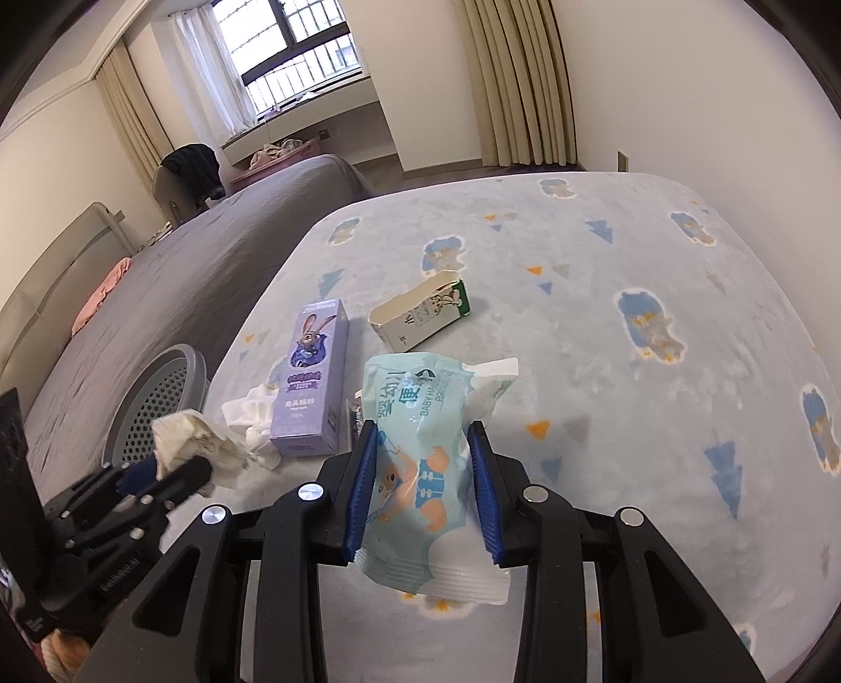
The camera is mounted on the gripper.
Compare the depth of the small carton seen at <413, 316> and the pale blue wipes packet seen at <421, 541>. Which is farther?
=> That's the small carton.
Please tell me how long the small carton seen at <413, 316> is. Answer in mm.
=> Looks like 83 mm.
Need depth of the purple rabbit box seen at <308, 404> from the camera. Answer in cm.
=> The depth is 22.7 cm.
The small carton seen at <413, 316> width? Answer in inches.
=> Around 1.6 in, I'd say.
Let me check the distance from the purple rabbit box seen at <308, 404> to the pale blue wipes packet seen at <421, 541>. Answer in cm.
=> Estimated: 16.3 cm.
